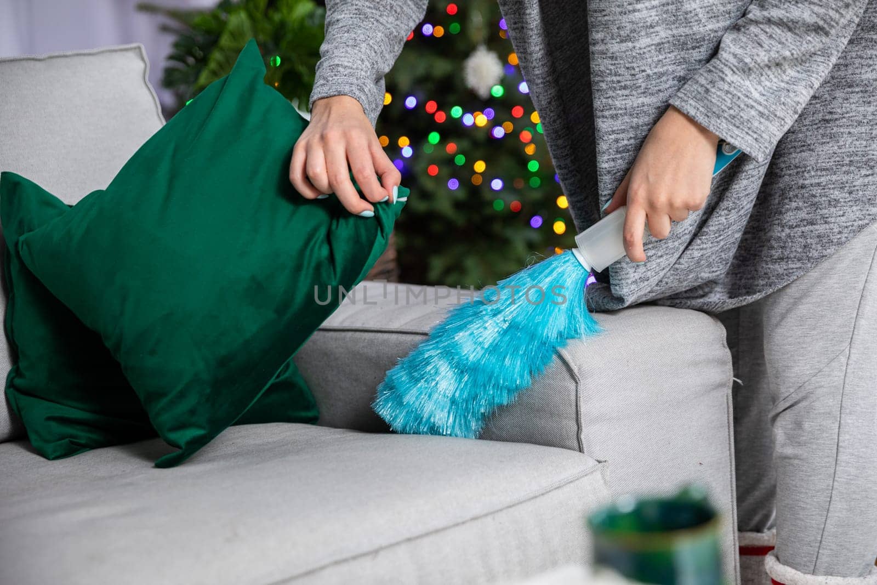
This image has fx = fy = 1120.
The camera depth at the blue feather duster @ <502, 338> is 1018 mm.
The distance of the white duster handle @ <613, 225> from the spot at <5, 328> is about 611 mm.
The green velvet pillow @ <208, 259> and the spot at <150, 246> are 54 mm apart.
The distance between the lens and the spot at <793, 300> is 1072 mm.
The spot at <793, 300> and the blue feather duster @ <502, 338> sit about 289 mm from each other.
The white duster handle @ <613, 225> has a depth from the camera of 1015 mm.
